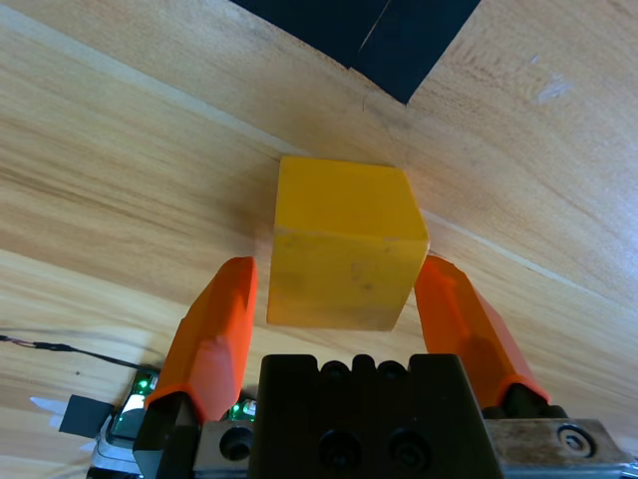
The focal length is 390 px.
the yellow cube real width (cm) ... 3.9
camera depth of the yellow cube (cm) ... 10.0
